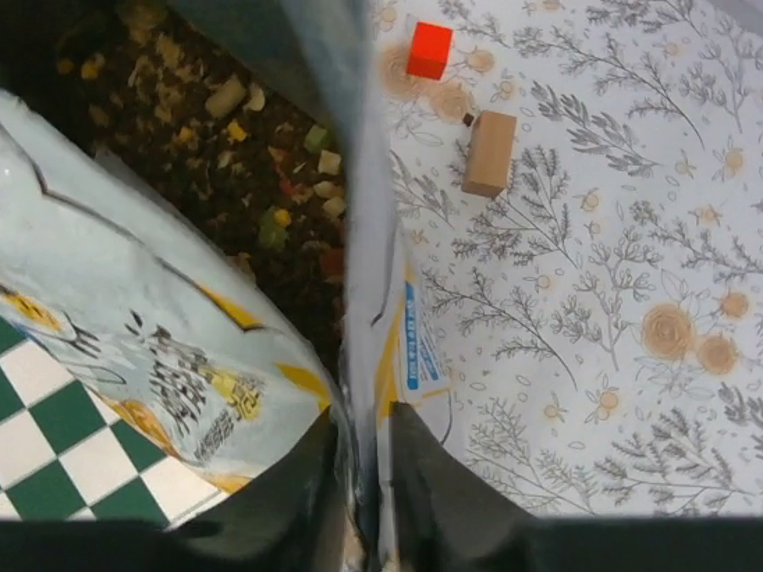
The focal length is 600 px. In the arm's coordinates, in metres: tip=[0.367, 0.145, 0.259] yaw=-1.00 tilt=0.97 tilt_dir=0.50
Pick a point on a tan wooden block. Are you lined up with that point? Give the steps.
Tan wooden block: pixel (494, 125)
Going straight down, the gripper lands at: (338, 404)
Offset right in the image ≈ 0.103 m
Offset up in the image ≈ 0.183 m
Image right, in the arm's axes = (cos(yaw), sin(yaw)) = (cos(-1.00), sin(-1.00)) = (0.540, -0.841)
Image up, in the arm's axes = (-sin(yaw), cos(yaw)) = (0.841, 0.540)
Move = offset right × image right + offset up × image up = 0.103 × (0.540, -0.841) + 0.183 × (0.841, 0.540) = (0.210, 0.012) m
New position = tip + move = (0.367, 0.145) + (0.210, 0.012) = (0.577, 0.157) m
Length of the move = √(0.210² + 0.012²) = 0.210 m
Lined up (within 0.02 m)? 0.210 ≥ 0.02, so no
